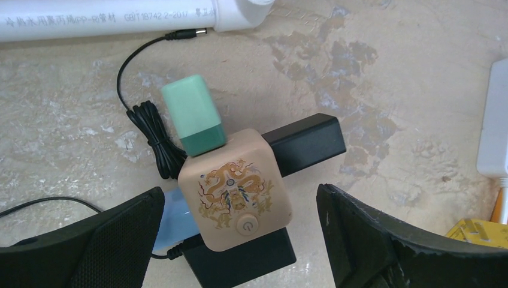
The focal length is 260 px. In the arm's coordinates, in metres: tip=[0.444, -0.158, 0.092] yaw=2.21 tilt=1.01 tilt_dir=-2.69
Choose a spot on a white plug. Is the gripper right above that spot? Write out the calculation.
White plug: at (492, 150)
Where the gripper would land: (244, 188)
Gap right in the image ≈ 0.323 m
Gap up in the image ≈ 0.043 m
Image right, in the arm's axes = (cos(yaw), sin(yaw)) = (cos(2.21), sin(2.21)) = (-0.597, 0.803)
Image up, in the arm's axes = (-sin(yaw), cos(yaw)) = (-0.803, -0.597)
Move = gap right · image right + gap up · image up = 0.323 · (-0.597, 0.803) + 0.043 · (-0.803, -0.597) = (-0.227, 0.234) m
Goal = tip + move = (0.444, -0.158) + (-0.227, 0.234) = (0.217, 0.076) m
Distance to move = √((-0.227)² + 0.234²) = 0.326 m
Lined up (within 0.02 m)? 0.326 ≥ 0.02, so no
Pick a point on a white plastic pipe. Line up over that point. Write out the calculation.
White plastic pipe: at (34, 19)
Where the gripper would land: (244, 188)
Gap right in the image ≈ -0.131 m
Gap up in the image ≈ 0.107 m
Image right, in the arm's axes = (cos(yaw), sin(yaw)) = (cos(2.21), sin(2.21)) = (-0.597, 0.803)
Image up, in the arm's axes = (-sin(yaw), cos(yaw)) = (-0.803, -0.597)
Move = gap right · image right + gap up · image up = -0.131 · (-0.597, 0.803) + 0.107 · (-0.803, -0.597) = (-0.008, -0.169) m
Goal = tip + move = (0.444, -0.158) + (-0.008, -0.169) = (0.436, -0.327) m
Distance to move = √((-0.008)² + (-0.169)²) = 0.169 m
Lined up already (within 0.02 m)? 0.169 ≥ 0.02, so no
